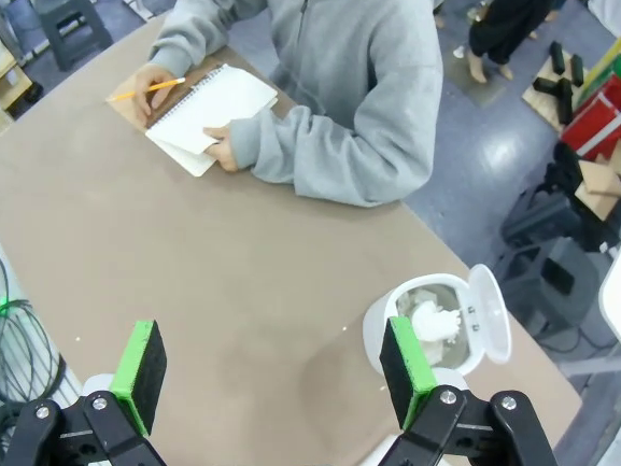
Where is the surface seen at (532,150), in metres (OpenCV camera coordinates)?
(1.184, -0.445, 1.831)

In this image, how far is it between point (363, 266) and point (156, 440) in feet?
1.38

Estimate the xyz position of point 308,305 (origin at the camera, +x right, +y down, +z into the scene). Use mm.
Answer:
(-3, 108, 581)

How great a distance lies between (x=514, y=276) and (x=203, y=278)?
1342mm

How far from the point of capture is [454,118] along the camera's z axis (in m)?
1.84

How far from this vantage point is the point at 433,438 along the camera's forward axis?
0.08 meters

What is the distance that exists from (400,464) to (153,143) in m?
0.68

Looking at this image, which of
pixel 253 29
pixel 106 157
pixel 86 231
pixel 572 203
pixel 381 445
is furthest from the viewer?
pixel 253 29

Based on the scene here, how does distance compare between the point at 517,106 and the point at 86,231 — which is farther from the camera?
the point at 517,106

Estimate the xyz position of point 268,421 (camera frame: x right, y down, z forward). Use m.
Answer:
(-0.061, 0.273, 0.522)

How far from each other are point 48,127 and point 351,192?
1.995 ft

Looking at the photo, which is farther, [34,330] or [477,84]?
[477,84]

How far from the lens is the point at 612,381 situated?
1.44m

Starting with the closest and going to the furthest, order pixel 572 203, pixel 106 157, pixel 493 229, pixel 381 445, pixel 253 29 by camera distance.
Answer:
1. pixel 381 445
2. pixel 106 157
3. pixel 572 203
4. pixel 493 229
5. pixel 253 29

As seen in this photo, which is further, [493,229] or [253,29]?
[253,29]

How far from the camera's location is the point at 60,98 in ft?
2.19

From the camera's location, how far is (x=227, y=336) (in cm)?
55.7

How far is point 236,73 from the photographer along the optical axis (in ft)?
2.32

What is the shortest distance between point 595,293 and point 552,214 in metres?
0.35

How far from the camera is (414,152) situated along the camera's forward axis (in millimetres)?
567

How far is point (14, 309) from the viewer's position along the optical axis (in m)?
0.65

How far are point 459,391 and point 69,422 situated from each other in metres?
0.10

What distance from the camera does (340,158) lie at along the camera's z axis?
57.8cm
